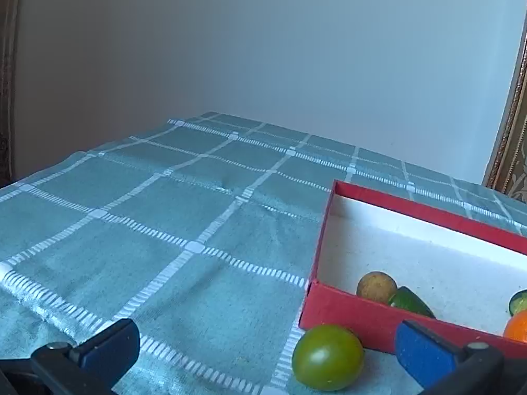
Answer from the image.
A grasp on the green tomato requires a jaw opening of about 3 centimeters.
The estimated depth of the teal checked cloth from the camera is 27 centimeters.
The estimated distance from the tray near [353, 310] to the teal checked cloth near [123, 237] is 17 centimeters.
